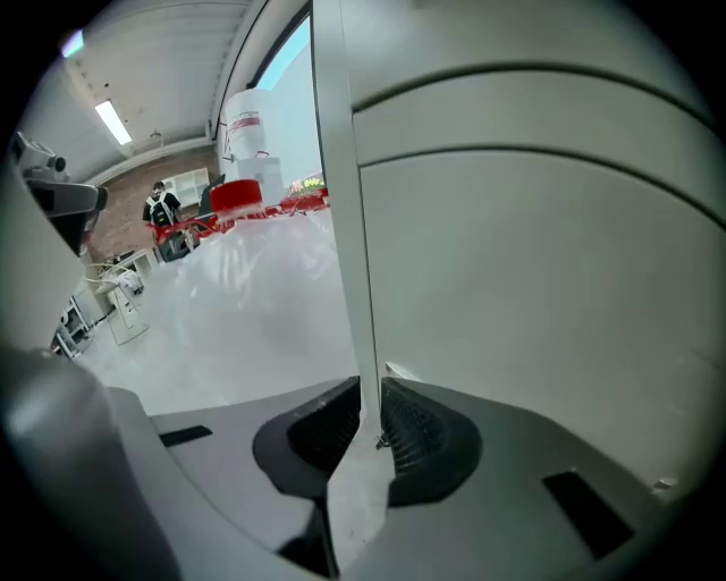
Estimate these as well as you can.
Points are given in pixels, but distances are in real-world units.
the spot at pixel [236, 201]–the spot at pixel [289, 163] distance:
1.79 metres
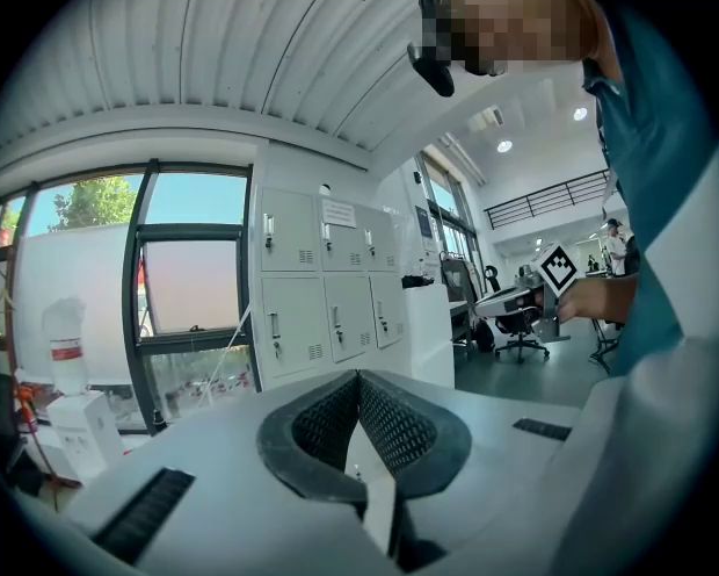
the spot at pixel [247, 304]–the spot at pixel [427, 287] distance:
1.44 metres
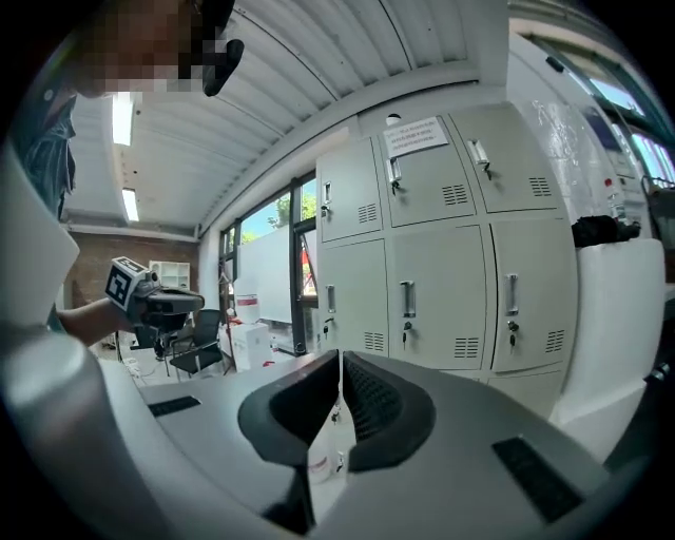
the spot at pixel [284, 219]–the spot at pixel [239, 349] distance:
1.72 metres
